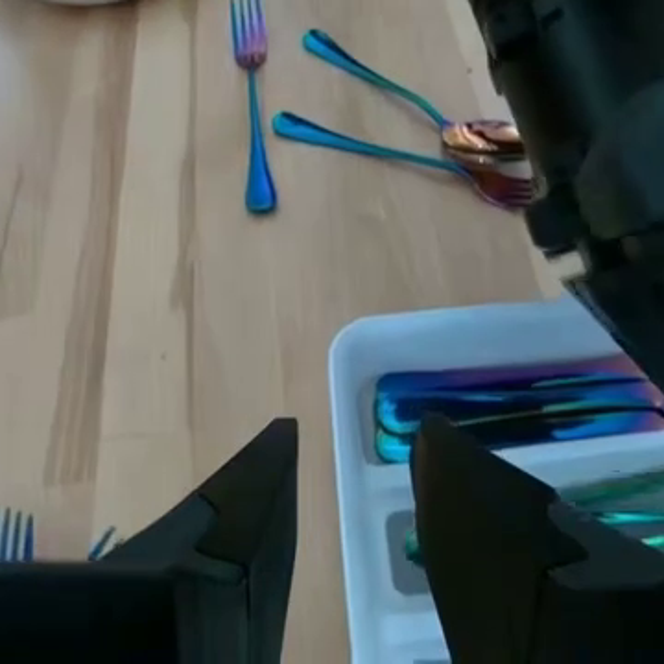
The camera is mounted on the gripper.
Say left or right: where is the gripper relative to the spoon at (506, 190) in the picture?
Left
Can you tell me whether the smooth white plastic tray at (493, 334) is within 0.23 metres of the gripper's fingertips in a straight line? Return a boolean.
True
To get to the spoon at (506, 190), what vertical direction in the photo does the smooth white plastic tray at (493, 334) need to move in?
Up
